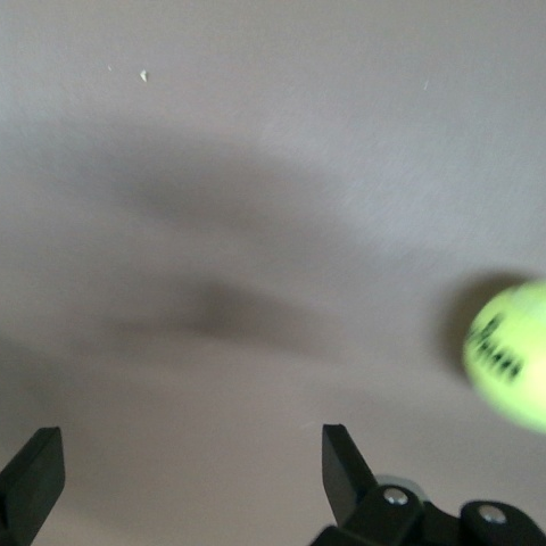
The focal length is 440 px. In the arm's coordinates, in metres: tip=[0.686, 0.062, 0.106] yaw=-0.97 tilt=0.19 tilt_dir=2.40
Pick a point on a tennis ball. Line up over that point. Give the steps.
Tennis ball: at (523, 341)
Spot straight below the gripper: (235, 344)
Error right in the image ~ 0.134 m
Error up in the image ~ 0.024 m
Image right, in the arm's axes = (cos(yaw), sin(yaw)) = (cos(-0.97), sin(-0.97)) = (0.565, -0.825)
Image up, in the arm's axes = (-sin(yaw), cos(yaw)) = (0.825, 0.565)
Move = error right * image right + error up * image up = 0.134 * (0.565, -0.825) + 0.024 * (0.825, 0.565) = (0.096, -0.097) m
Goal = tip + move = (0.686, 0.062) + (0.096, -0.097) = (0.782, -0.035) m
Distance to move = sqrt(0.096**2 + (-0.097)**2) = 0.136 m
Lined up to begin with (within 0.02 m)? 0.136 >= 0.02, so no
